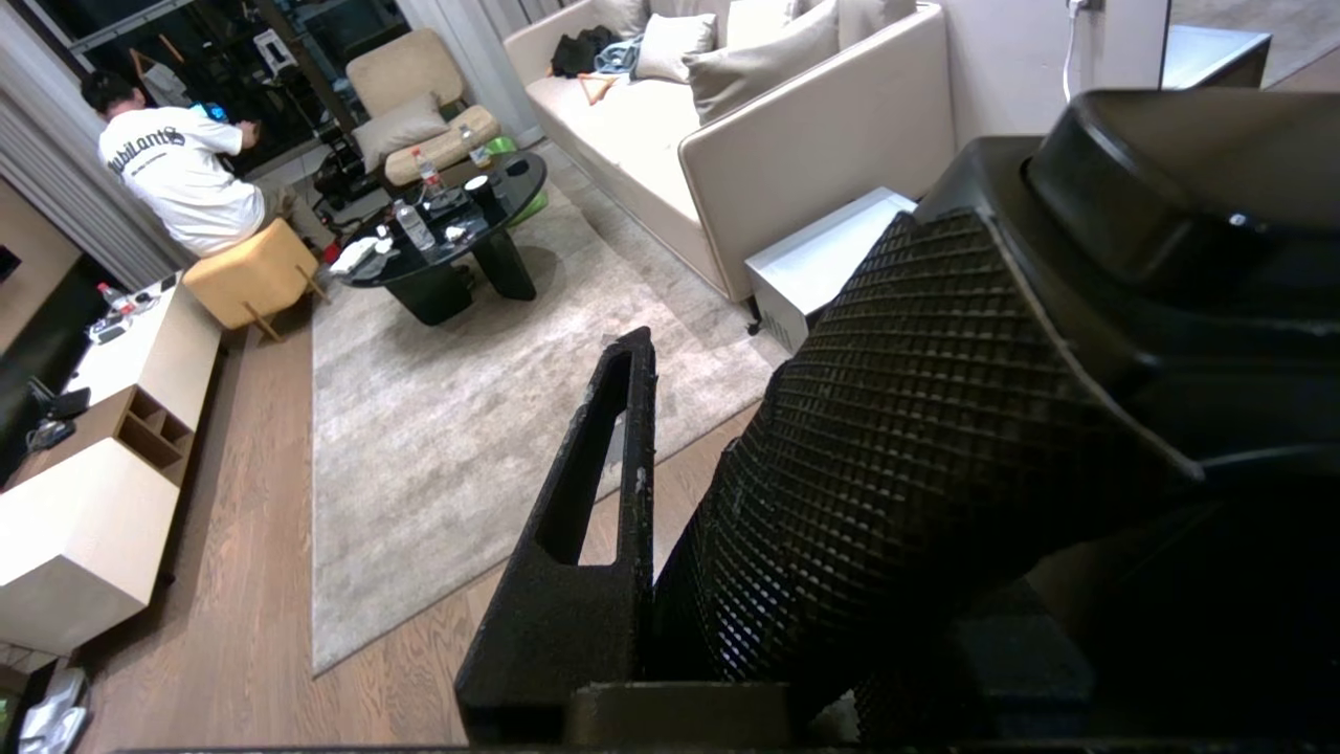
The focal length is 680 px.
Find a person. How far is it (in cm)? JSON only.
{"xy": [179, 169], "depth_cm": 294.3}
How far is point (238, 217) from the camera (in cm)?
317.7
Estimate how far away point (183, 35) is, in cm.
428.6
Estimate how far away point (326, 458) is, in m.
2.644
